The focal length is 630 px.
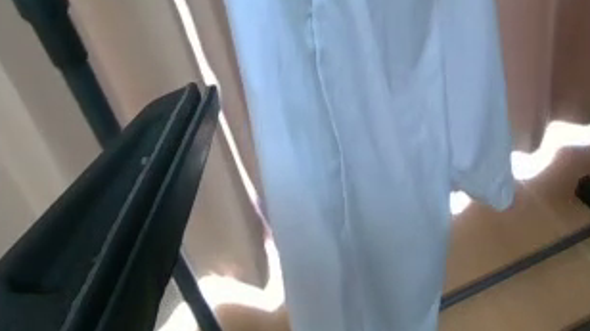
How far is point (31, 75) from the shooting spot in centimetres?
80.8

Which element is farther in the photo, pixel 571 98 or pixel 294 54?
pixel 571 98

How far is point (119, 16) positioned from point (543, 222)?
2.754ft

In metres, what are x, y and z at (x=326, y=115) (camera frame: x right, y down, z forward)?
(0.022, -0.034, 0.412)

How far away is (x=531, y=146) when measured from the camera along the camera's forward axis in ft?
3.991

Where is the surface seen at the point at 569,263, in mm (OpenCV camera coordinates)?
(508, 182, 1093)

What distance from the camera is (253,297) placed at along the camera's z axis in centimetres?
119.4

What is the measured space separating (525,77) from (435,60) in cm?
55.0

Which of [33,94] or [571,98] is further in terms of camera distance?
[571,98]

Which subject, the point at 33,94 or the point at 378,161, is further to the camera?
the point at 33,94

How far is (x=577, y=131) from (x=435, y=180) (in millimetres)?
748

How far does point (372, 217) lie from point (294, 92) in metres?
0.167

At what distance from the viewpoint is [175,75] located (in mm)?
877

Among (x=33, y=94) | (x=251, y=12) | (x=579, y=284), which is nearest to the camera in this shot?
(x=251, y=12)

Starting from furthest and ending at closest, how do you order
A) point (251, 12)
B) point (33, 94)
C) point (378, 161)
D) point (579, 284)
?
point (579, 284)
point (33, 94)
point (378, 161)
point (251, 12)

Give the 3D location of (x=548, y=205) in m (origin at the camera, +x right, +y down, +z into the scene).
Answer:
(0.506, 0.081, 1.180)

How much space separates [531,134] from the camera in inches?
47.01

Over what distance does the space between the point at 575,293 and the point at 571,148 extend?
35.0 cm

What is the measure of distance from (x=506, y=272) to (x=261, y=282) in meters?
0.453

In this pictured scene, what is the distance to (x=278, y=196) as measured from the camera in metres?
0.438

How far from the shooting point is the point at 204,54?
33.69 inches

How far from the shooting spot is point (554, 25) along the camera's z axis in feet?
3.333

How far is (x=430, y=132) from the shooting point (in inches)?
24.74
